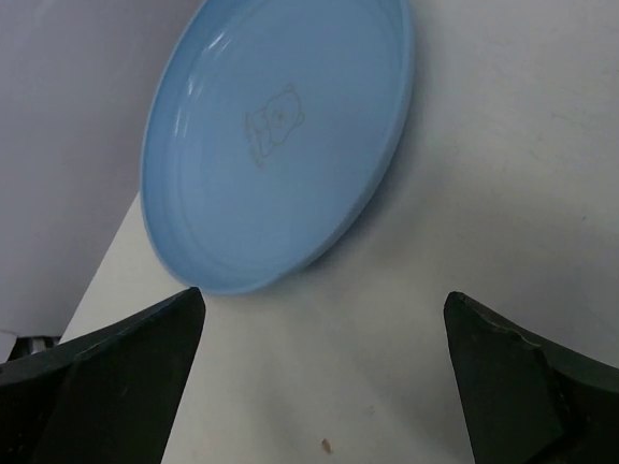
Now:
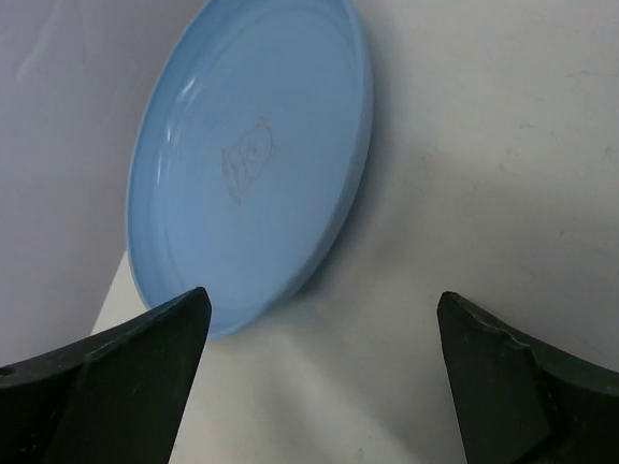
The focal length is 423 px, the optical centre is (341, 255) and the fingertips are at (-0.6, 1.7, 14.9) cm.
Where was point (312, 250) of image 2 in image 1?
[331, 231]
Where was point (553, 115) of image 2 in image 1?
[585, 108]
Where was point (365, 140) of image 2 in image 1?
[401, 121]
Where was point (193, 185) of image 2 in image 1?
[213, 143]
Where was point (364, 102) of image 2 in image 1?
[404, 88]
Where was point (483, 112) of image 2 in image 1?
[517, 100]
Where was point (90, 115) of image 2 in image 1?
[108, 59]
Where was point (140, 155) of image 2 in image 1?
[159, 105]
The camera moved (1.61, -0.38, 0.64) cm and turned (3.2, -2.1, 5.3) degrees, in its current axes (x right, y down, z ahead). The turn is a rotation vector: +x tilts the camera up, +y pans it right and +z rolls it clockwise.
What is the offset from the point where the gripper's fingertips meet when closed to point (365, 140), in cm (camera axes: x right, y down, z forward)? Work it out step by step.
Same point in image 1: (401, 121)
Lens distortion: small
Corrected for the turn = (401, 121) rotated by (-3.2, 2.1, -5.3) degrees = (404, 140)
Shift in x = 404 - 365 = 39 px
Pixels from centre = 404 - 341 = 63 px
Depth = (focal length * move right - pixels from centre * move ahead) / shift = (423 * 1.61 - 63 * 0.64) / 39 = (681.03 - 40.32) / 39 = 640.71 / 39 = 16.4 cm
Right of the camera = (x - centre x) * depth / focal length = (365 - 341) * 16.4 / 423 = 0.9 cm
Down from the camera = (y - centre y) * depth / focal length = (140 - 255) * 16.4 / 423 = -4.5 cm
From the fingertips = (right, down, depth) - fingertips = (0.9, -4.5, 16.4) - (-0.6, 1.7, 14.9) = (1.5, -6.2, 1.5) cm
Between the fingers? no
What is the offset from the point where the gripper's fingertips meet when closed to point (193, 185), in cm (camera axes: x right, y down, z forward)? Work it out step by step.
Same point in image 1: (213, 143)
Lens distortion: small
Corrected for the turn = (213, 143) rotated by (-3.2, 2.1, -5.3) degrees = (223, 180)
Shift in x = 223 - 193 = 30 px
Pixels from centre = 223 - 341 = -118 px
Depth = (focal length * move right - pixels from centre * move ahead) / shift = (423 * 1.61 - (-118) * 0.64) / 30 = (681.03 - (-75.52)) / 30 = 756.55 / 30 = 25.2 cm
Right of the camera = (x - centre x) * depth / focal length = (193 - 341) * 25.2 / 423 = -8.8 cm
Down from the camera = (y - centre y) * depth / focal length = (185 - 255) * 25.2 / 423 = -4.2 cm
From the fingertips = (right, down, depth) - fingertips = (-8.8, -4.2, 25.2) - (-0.6, 1.7, 14.9) = (-8.2, -5.9, 10.3) cm
Between the fingers? no
